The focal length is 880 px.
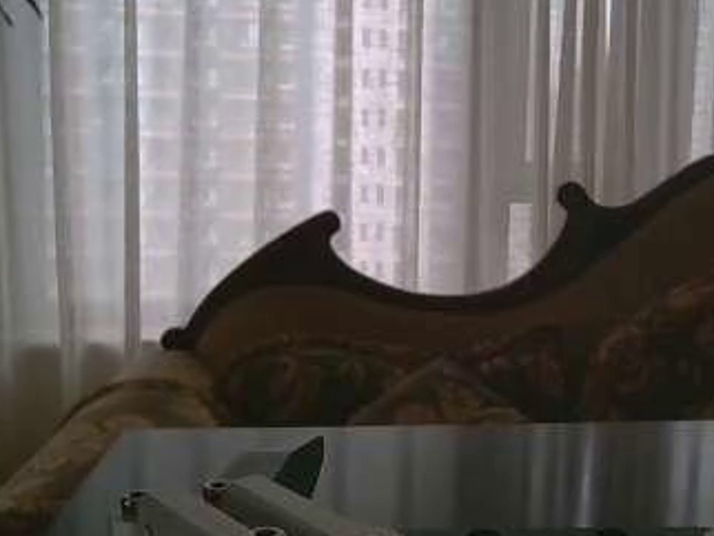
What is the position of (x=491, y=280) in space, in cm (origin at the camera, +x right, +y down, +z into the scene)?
(39.3, 3.5, 252.9)

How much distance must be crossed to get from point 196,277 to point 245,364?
85.2 centimetres

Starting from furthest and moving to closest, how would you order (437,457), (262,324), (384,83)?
(384,83) → (262,324) → (437,457)

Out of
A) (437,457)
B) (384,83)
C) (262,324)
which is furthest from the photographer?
(384,83)

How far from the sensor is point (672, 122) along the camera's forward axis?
252.5 centimetres

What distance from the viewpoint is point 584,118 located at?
98.76 inches

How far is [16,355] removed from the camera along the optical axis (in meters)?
2.54

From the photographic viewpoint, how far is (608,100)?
8.199 ft

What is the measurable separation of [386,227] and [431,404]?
39.16 inches

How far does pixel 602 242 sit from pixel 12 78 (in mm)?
1615

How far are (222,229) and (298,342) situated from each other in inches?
33.28

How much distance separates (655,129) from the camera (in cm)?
252.4

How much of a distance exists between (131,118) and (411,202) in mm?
788

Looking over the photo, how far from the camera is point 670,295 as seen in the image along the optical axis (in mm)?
1785

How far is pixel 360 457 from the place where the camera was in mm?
632

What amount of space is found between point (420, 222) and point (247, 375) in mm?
974

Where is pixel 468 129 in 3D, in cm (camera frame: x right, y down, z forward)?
(32.3, -39.9, 249.2)

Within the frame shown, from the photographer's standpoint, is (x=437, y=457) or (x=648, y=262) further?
(x=648, y=262)

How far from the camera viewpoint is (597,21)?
247.6 centimetres

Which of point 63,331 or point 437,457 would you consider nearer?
point 437,457

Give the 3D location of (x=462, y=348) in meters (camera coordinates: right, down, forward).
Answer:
(0.219, 0.167, 1.799)

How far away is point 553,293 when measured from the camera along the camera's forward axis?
1942mm
